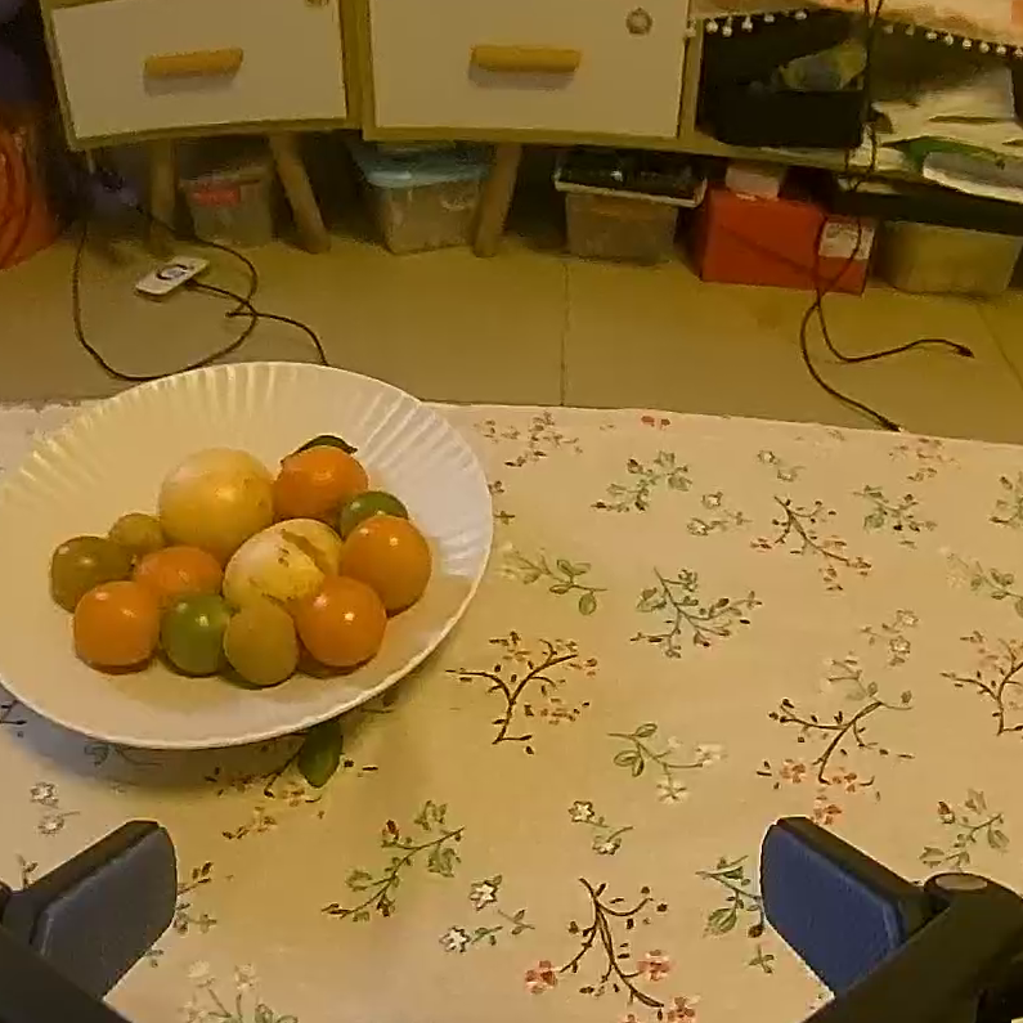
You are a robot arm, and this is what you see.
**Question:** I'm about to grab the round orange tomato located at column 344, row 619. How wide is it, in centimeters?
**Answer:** 3.0 centimeters

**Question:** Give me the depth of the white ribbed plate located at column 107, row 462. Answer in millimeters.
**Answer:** 400 millimeters

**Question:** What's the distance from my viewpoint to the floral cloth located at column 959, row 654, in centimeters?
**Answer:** 36.0 centimeters

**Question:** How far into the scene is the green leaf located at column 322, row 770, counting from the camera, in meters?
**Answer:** 0.336 meters

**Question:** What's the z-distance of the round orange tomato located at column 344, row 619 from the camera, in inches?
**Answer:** 12.4 inches

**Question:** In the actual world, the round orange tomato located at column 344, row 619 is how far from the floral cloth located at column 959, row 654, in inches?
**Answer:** 9.8 inches

